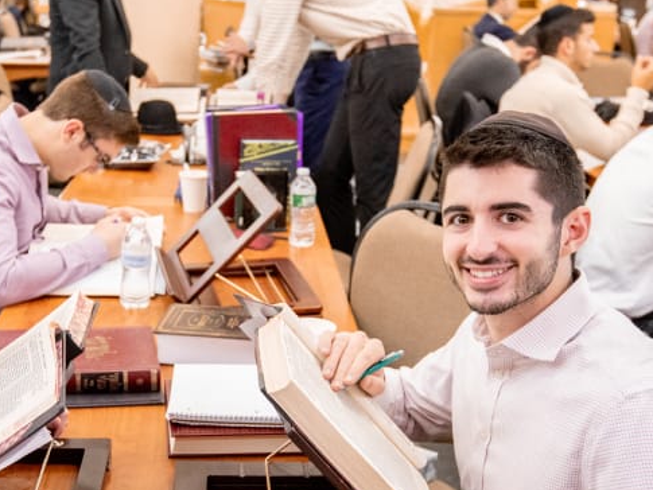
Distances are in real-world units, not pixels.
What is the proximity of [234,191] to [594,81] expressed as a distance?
5.55 metres

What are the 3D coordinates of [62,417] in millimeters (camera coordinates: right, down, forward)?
(-429, 281, 1488)

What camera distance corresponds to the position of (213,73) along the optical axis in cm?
651

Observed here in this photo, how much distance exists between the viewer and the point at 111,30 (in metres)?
4.74

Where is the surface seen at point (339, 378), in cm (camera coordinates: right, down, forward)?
(2, 20, 140)

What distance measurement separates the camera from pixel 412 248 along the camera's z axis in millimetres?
2351

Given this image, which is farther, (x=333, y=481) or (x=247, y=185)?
(x=247, y=185)

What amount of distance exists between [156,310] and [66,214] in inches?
34.0

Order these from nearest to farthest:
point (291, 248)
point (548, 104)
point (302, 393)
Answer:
point (302, 393) < point (291, 248) < point (548, 104)

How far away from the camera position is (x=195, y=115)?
4597 mm

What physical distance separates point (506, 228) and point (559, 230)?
80 mm

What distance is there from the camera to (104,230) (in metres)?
2.47

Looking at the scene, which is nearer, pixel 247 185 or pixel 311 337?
pixel 311 337

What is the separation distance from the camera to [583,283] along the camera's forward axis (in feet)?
4.70

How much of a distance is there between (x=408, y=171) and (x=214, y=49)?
9.29 ft

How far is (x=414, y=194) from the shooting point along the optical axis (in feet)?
11.7

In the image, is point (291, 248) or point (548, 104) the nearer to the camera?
point (291, 248)

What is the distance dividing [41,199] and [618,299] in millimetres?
1739

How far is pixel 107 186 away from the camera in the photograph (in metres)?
3.46

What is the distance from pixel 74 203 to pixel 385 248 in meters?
1.11

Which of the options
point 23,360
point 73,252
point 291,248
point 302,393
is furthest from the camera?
point 291,248

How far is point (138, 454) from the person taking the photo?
1.56 metres

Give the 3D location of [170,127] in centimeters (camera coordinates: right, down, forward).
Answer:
(-73, -55, 439)
